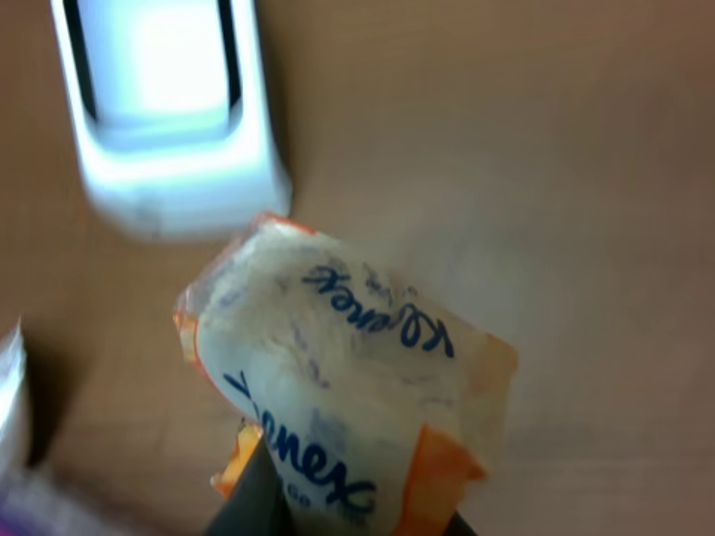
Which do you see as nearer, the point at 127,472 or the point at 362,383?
the point at 362,383

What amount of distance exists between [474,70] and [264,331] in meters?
0.246

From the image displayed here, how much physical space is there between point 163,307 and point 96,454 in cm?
8.5

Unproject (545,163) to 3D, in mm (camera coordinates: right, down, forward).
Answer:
(100, -56, 261)

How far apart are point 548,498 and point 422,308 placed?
197 mm

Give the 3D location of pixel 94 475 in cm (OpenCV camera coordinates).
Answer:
(-14.0, 11.1, 25.0)

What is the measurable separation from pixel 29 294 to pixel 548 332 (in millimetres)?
288

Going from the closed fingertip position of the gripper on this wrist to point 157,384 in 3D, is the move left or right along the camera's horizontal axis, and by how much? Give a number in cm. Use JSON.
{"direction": "left", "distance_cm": 10.4}

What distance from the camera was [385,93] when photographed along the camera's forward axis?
0.276 metres

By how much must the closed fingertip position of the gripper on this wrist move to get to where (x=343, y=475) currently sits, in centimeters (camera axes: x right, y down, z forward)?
(0.2, -0.7, -3.2)

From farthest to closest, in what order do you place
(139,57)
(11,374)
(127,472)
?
(127,472), (11,374), (139,57)

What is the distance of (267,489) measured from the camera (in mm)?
63

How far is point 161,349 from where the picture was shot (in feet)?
0.851

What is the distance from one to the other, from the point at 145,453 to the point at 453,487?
0.234m

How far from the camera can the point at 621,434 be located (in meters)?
0.235

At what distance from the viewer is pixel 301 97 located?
280 mm

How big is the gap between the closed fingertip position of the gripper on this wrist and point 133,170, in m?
0.166

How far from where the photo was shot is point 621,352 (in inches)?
9.51

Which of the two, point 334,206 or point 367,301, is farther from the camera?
point 334,206

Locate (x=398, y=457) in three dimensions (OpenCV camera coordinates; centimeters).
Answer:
(0.5, 2.5, 6.3)

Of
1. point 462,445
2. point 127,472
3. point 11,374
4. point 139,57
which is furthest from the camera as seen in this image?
point 127,472

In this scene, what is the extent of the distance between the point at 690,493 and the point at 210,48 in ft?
0.965

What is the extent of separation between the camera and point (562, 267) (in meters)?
0.251

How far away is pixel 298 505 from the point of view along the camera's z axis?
0.198ft

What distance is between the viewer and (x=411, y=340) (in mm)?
79

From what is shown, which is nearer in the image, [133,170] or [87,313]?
[133,170]

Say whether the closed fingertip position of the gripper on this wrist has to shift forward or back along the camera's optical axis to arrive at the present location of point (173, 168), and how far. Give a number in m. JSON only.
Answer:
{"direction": "forward", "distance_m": 0.112}
